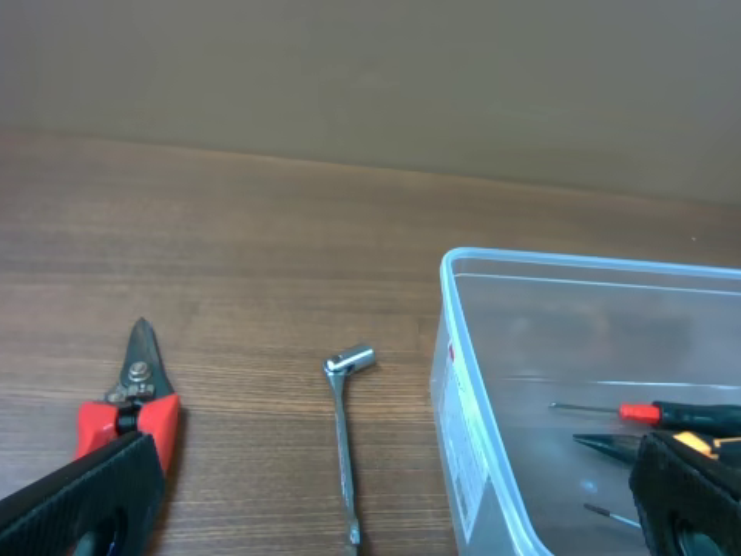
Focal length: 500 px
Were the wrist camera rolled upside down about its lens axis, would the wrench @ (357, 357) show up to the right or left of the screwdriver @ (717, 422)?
right
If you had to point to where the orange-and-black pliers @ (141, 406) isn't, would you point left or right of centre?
right
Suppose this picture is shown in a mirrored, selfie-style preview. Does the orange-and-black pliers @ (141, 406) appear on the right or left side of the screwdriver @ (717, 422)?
right
